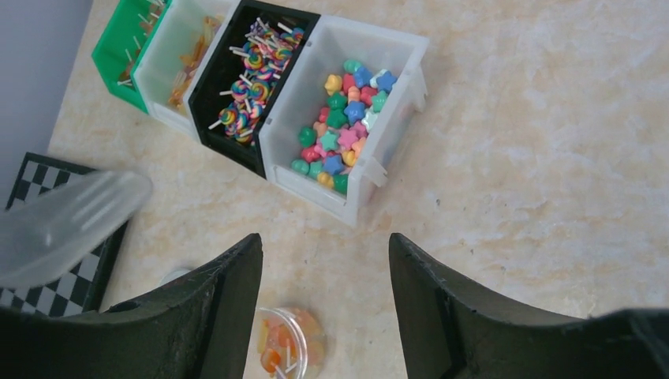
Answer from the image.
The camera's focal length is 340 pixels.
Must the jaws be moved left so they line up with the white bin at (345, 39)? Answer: no
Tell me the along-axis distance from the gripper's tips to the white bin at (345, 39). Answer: 269mm
